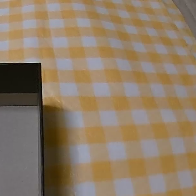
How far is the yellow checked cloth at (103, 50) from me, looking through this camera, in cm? 32.5
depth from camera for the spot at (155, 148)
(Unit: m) 0.259
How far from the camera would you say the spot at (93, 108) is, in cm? 27.0
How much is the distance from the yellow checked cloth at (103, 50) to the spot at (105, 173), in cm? 16.9
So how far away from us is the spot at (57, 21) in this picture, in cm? 33.8
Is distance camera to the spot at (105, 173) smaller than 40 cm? yes
